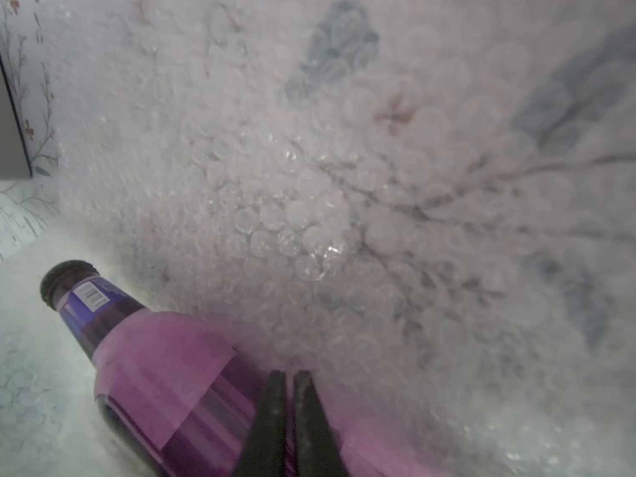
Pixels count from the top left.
Input: Is the purple bottle near column 179, row 388 right of the gripper or left of it?
Output: left
Input: The bubble wrap near column 390, row 172 within 140 mm of the fingers' ends? Return a boolean.
Output: true
